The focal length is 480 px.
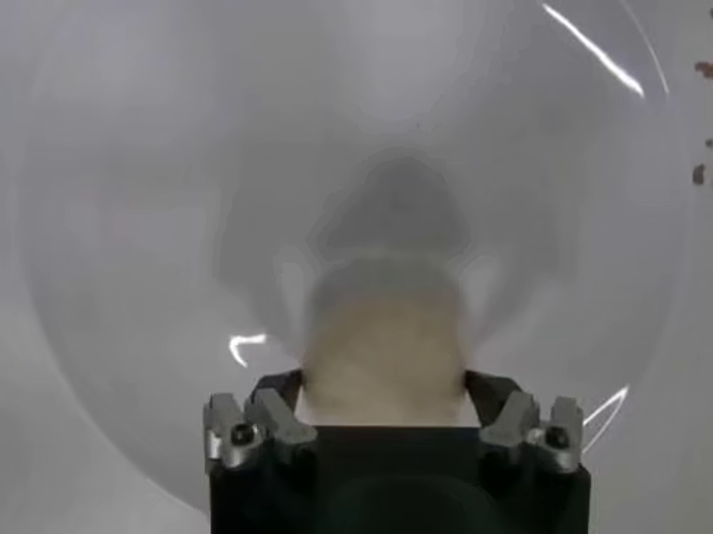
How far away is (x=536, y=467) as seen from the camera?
0.476 feet

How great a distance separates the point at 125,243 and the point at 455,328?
0.168 metres

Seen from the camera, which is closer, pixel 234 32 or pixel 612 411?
pixel 234 32

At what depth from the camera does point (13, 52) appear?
23.2 cm

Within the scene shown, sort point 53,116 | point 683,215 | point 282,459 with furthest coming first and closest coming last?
1. point 683,215
2. point 53,116
3. point 282,459

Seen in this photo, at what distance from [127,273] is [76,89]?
0.280ft

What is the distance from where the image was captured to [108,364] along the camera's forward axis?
8.89 inches

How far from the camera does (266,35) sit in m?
0.231

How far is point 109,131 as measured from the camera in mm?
223

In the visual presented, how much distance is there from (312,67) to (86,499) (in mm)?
249

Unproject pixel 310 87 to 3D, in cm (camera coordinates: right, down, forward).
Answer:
(-2.3, -8.8, 23.7)

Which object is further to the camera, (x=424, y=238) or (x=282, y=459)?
(x=424, y=238)

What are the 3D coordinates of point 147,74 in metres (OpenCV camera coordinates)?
(-0.097, -0.089, 0.223)

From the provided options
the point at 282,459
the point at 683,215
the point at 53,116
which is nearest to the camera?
the point at 282,459

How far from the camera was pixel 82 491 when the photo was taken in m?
0.247

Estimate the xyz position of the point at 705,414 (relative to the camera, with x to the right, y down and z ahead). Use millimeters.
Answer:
(200, 85, 271)

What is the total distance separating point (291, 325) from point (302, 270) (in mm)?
29

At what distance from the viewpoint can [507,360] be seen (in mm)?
252

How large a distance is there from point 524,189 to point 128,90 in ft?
0.650

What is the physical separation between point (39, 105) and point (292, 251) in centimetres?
12.8

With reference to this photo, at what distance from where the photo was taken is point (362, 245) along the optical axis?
0.245m

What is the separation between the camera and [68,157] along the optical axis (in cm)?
21.9

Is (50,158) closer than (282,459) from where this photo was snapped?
No
